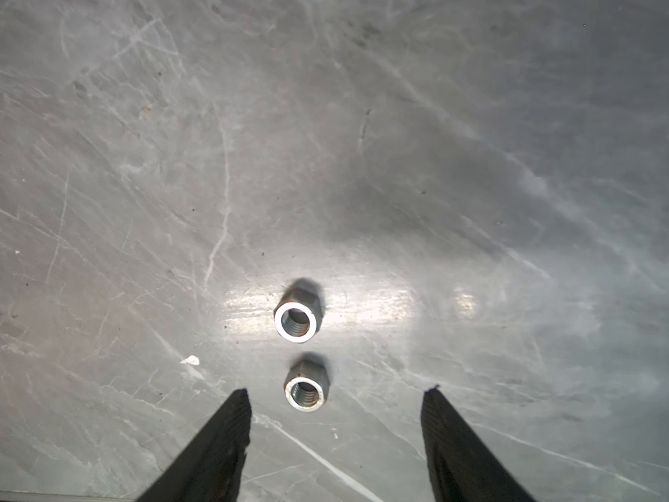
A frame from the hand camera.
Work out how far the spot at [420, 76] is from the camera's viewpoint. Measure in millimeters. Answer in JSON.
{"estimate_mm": 124}
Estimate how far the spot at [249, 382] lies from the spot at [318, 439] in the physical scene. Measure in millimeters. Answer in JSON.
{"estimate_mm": 59}
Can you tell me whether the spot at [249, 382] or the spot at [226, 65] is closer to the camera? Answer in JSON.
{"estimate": "spot at [226, 65]"}
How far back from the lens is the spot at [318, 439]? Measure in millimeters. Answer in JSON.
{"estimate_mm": 190}
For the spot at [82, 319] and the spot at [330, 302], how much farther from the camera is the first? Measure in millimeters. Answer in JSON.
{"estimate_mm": 29}
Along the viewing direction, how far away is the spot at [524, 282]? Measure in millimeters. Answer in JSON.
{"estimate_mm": 142}
